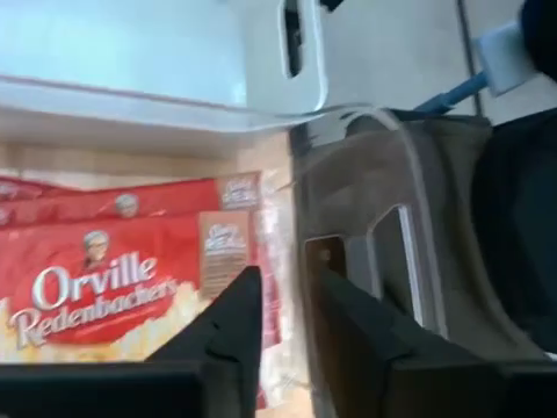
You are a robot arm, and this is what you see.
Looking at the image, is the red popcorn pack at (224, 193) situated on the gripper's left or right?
Left.
